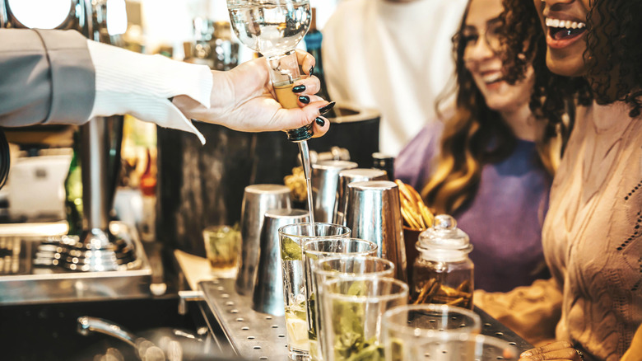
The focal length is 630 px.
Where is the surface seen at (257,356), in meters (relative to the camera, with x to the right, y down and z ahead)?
(-0.10, 0.27, 0.98)

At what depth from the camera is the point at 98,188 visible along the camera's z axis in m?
1.77

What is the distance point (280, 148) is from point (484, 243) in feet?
2.44

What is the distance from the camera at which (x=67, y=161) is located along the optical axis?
7.82 feet

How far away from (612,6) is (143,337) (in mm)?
1258

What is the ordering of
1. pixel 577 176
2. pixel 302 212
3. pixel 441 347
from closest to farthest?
pixel 441 347, pixel 302 212, pixel 577 176

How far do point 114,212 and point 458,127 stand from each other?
4.03 feet

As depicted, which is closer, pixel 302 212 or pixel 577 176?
pixel 302 212

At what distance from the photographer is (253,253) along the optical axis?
1.33 m

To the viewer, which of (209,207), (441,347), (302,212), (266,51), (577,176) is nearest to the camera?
(441,347)

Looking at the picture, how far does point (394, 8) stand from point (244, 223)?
146cm

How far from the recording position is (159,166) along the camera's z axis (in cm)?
204

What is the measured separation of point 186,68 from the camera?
1.13 metres

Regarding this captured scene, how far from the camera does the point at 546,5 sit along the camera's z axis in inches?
57.4

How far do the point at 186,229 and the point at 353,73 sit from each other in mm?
1128

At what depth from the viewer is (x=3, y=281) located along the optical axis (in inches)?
63.2

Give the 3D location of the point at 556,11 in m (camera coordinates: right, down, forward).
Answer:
(0.54, -0.38, 1.43)

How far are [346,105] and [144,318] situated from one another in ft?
3.39

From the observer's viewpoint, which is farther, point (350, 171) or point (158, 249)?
point (158, 249)

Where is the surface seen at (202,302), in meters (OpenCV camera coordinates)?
(-0.25, 0.26, 1.33)

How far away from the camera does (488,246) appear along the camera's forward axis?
2031 mm

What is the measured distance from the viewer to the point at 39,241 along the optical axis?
1937 millimetres

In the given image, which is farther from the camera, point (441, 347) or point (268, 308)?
point (268, 308)
